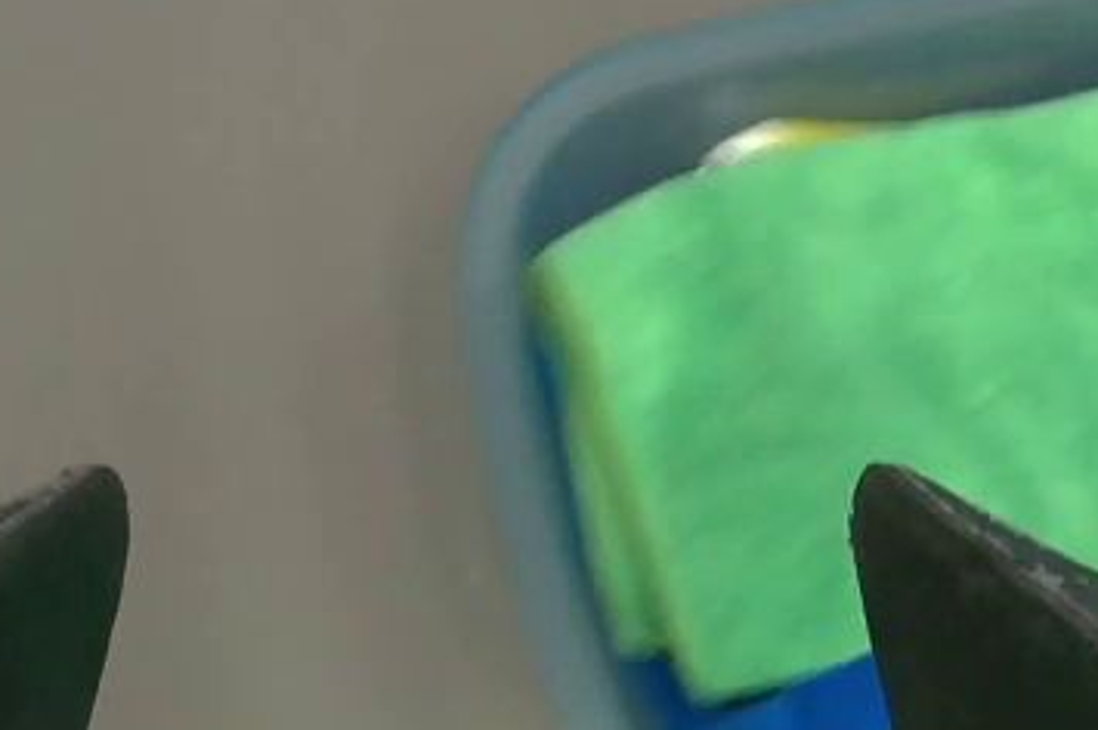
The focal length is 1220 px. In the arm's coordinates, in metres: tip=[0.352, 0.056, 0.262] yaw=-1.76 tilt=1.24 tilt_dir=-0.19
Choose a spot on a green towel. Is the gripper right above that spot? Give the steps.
Green towel: pixel (1016, 347)
Spot straight below the gripper: (495, 673)
Error right in the image ~ 0.154 m
Error up in the image ~ 0.090 m
Image right, in the arm's axes = (cos(yaw), sin(yaw)) = (cos(-1.76), sin(-1.76)) = (-0.188, -0.982)
Image up, in the arm's axes = (-sin(yaw), cos(yaw)) = (0.982, -0.188)
Move = error right * image right + error up * image up = 0.154 * (-0.188, -0.982) + 0.090 * (0.982, -0.188) = (0.059, -0.168) m
New position = tip + move = (0.352, 0.056) + (0.059, -0.168) = (0.411, -0.112) m
Length of the move = sqrt(0.059**2 + (-0.168)**2) = 0.178 m
Lined up (within 0.02 m)? 0.178 >= 0.02, so no
